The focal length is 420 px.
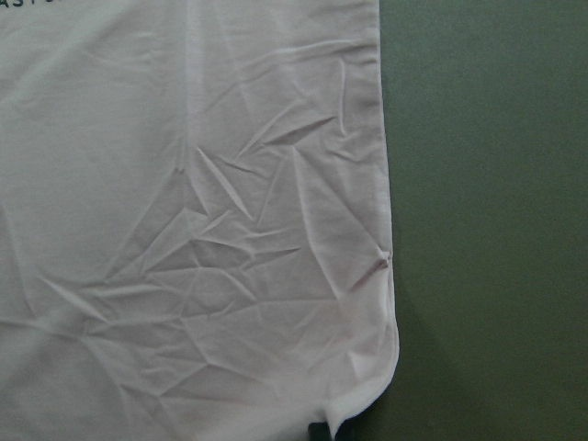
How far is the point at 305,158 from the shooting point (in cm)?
23.2

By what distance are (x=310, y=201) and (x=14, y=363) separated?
0.617 ft

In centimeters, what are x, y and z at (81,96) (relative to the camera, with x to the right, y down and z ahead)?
(-12.9, -7.4, 25.7)

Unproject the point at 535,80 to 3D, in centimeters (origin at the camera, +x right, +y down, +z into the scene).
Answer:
(12.6, -7.3, 22.2)

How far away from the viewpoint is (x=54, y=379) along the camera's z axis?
0.232 metres

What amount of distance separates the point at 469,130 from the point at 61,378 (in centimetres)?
25.7

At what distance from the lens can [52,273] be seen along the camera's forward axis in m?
0.242

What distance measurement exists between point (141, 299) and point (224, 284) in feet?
0.157

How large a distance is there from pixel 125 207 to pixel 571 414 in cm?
25.0

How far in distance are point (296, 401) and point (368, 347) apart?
4.5 cm

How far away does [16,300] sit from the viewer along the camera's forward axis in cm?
24.2

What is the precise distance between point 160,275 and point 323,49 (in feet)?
0.512

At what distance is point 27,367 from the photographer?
0.771 feet

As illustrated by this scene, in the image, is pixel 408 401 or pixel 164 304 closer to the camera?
pixel 408 401

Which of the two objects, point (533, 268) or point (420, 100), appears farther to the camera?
point (420, 100)

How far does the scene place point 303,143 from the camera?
234 mm

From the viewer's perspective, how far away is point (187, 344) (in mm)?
226

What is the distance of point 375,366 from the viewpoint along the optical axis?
20.6 centimetres

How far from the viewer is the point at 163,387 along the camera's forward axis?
8.84 inches

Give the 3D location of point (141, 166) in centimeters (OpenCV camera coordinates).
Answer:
(-8.8, -3.0, 24.5)
